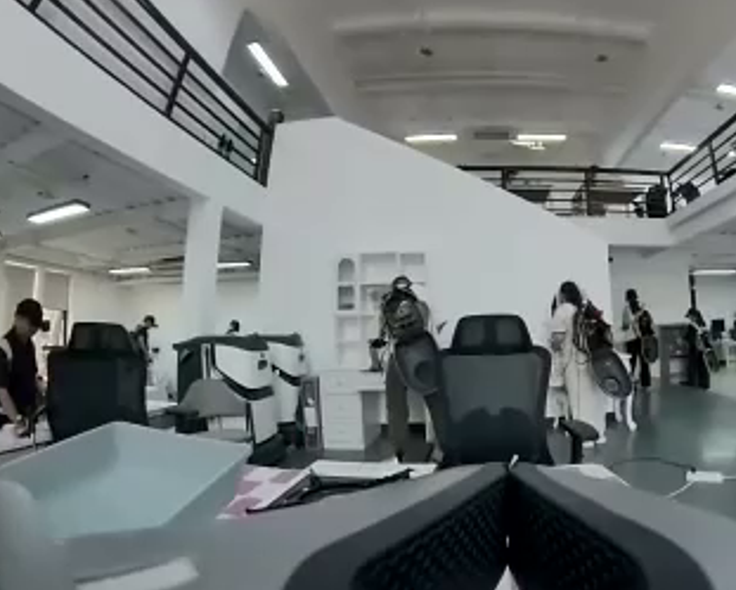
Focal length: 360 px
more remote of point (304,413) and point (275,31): Point (275,31).
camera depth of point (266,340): 3.63 metres.
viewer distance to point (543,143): 7.61 metres.
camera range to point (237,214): 4.32 metres.
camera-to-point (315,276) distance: 4.30 metres.
